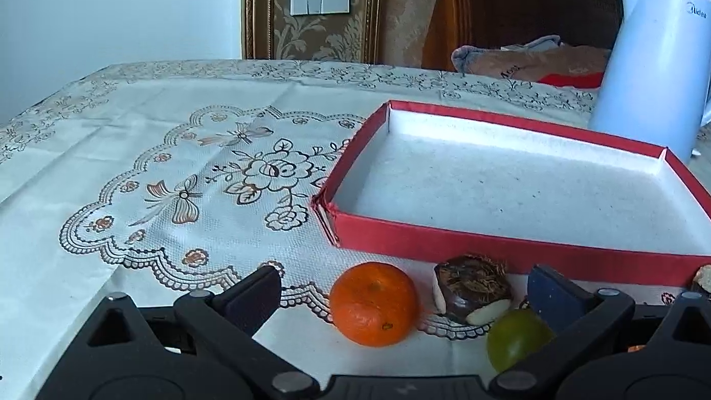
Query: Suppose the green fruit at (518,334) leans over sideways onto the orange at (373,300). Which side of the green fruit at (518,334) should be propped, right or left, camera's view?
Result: left
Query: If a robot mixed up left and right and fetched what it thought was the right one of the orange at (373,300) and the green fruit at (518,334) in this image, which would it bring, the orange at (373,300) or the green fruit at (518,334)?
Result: the orange
